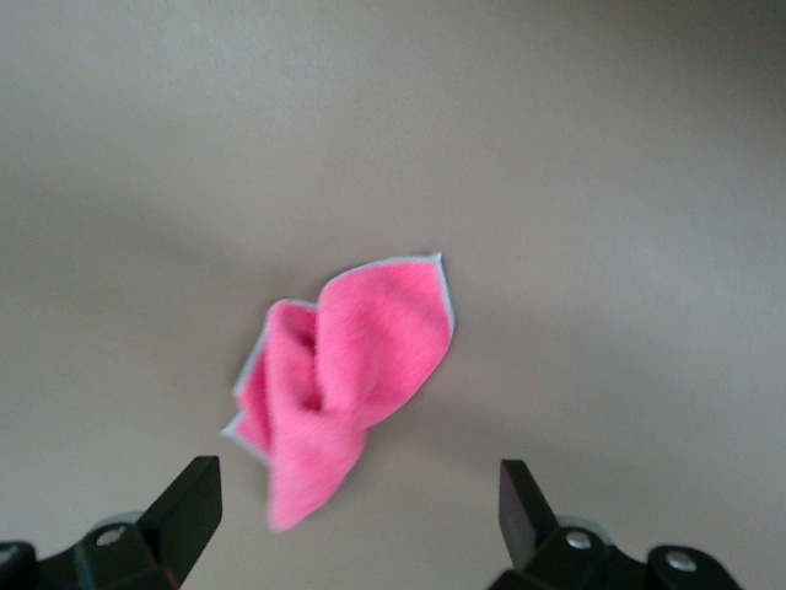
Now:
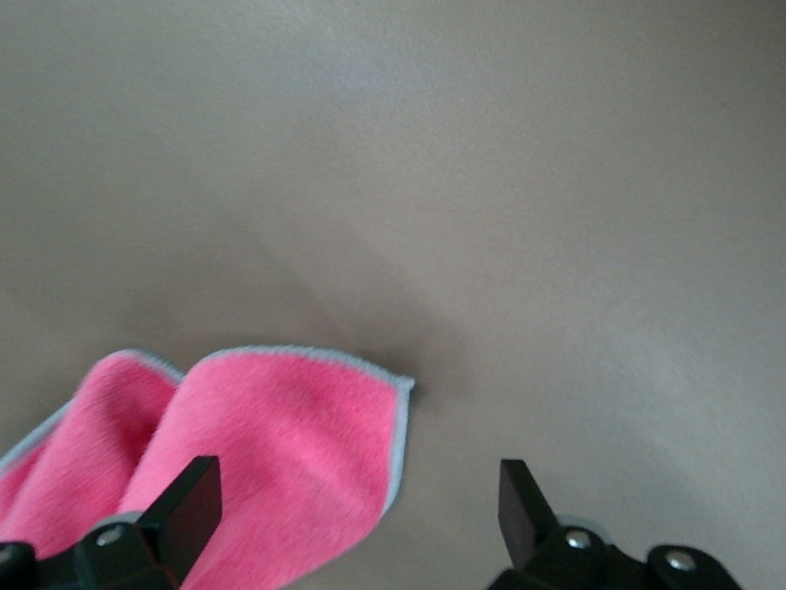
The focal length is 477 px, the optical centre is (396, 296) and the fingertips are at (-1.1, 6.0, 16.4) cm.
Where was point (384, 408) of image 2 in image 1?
[431, 277]
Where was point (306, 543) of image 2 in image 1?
[416, 364]
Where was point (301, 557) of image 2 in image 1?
[417, 373]
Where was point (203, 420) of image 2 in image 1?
[340, 311]
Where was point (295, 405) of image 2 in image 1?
[383, 289]
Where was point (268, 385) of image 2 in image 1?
[365, 284]
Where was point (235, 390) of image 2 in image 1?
[350, 291]
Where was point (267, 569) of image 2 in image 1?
[400, 386]
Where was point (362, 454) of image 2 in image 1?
[428, 306]
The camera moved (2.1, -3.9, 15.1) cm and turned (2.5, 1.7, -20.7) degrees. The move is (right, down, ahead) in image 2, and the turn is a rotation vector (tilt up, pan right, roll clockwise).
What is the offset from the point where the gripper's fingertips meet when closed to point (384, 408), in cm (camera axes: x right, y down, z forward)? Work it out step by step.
Match in image 1: (431, 277)
Lens distortion: small
Corrected for the turn = (431, 277) rotated by (-2.5, -1.7, 20.7) degrees = (418, 308)
Shift in y = 308 - 408 = -100 px
Pixels from centre = 308 - 296 = 12 px
Depth = (focal length × move down - pixels from centre × move ahead) / shift = (477 × (-3.9) - 12 × 15.1) / (-100) = (-1860.3 - 181.2) / (-100) = -2041.5 / (-100) = 20.4 cm
Right of the camera = (x - centre x) × depth / focal length = (384 - 396) × 20.4 / 477 = -0.5 cm
Down from the camera = (y - centre y) × depth / focal length = (408 - 296) × 20.4 / 477 = 4.8 cm
Offset = (right, down, depth) - fingertips = (-0.5, 4.8, 20.4) - (-1.1, 6.0, 16.4) = (0.6, -1.2, 4.0) cm
Would the fingertips close on that exact spot? no
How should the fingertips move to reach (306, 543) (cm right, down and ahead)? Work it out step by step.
Match in image 1: (416, 364)
Lens distortion: small
Corrected for the turn = (416, 364) rotated by (-2.5, -1.7, 20.7) degrees = (373, 385)
Shift in y = 385 - 543 = -158 px
Pixels from centre = 385 - 296 = 89 px
Depth = (focal length × move down - pixels from centre × move ahead) / shift = (477 × (-3.9) - 89 × 15.1) / (-158) = (-1860.3 - 1343.9) / (-158) = -3204.2 / (-158) = 20.3 cm
Right of the camera = (x - centre x) × depth / focal length = (306 - 396) × 20.3 / 477 = -3.8 cm
Down from the camera = (y - centre y) × depth / focal length = (543 - 296) × 20.3 / 477 = 10.5 cm
Offset = (right, down, depth) - fingertips = (-3.8, 10.5, 20.3) - (-1.1, 6.0, 16.4) = (-2.7, 4.5, 3.9) cm
Would the fingertips close on that exact spot? no
